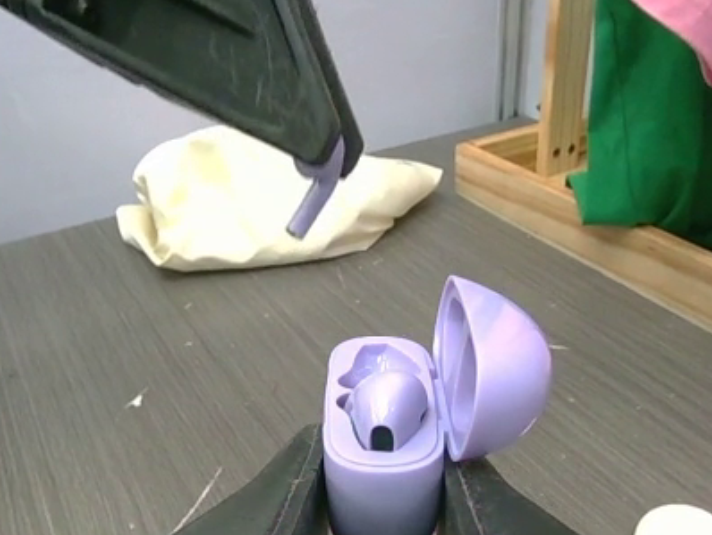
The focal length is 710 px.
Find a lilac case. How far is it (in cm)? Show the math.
Pixel: (464, 403)
Endpoints: (329, 501), (509, 302)
Apparent span = √((509 − 329)² + (501 − 302)²) = 268 px
Actual span ≈ 4.5 cm
Distance from the camera = focal length × actual span / apparent span = 710 × 4.5 / 268 = 11.9 cm
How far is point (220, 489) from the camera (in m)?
0.406
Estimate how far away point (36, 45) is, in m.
0.665
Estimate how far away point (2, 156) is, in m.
0.698
